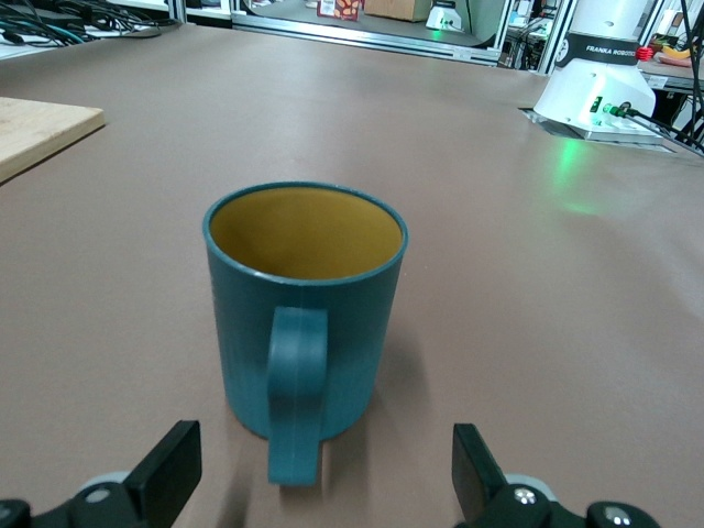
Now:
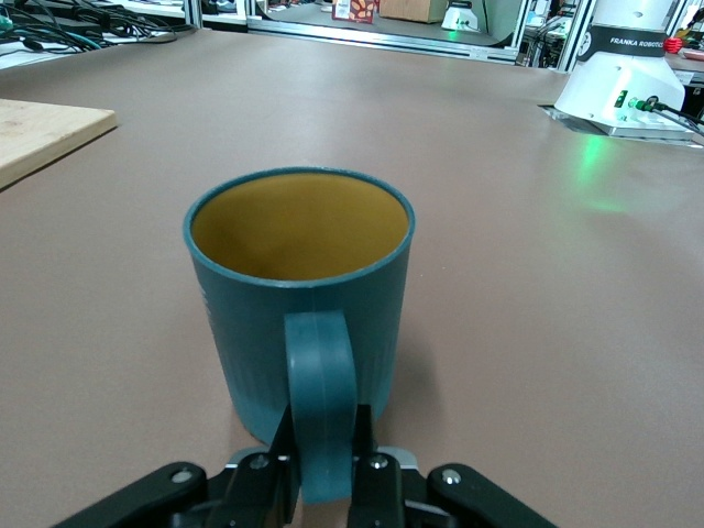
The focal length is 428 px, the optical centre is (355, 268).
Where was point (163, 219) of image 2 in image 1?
[156, 219]
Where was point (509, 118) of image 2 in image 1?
[491, 120]
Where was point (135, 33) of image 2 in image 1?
[118, 27]
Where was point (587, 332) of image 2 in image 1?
[558, 327]
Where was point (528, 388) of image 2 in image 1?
[502, 379]
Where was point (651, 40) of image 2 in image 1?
[624, 48]
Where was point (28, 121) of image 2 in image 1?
[15, 119]
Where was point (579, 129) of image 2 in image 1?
[556, 132]
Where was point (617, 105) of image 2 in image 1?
[593, 110]
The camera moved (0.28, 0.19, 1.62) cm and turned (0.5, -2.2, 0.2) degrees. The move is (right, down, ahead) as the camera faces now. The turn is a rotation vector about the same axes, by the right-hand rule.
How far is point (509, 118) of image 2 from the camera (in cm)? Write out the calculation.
Same point in image 1: (491, 120)
Lens distortion: small
Without the rotation = (491, 120) rotated by (-0.5, 2.2, -0.2) degrees = (508, 122)
Shift in y = 122 − 118 = 4 px, too small to triangulate
Depth ≈ 72.7 cm
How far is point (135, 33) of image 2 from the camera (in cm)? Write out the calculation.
Same point in image 1: (118, 27)
Lens distortion: small
Without the rotation = (118, 27) rotated by (-0.5, 2.2, -0.2) degrees = (139, 37)
Shift in x = 139 − 135 = 4 px, too small to triangulate
Depth ≈ 111.4 cm
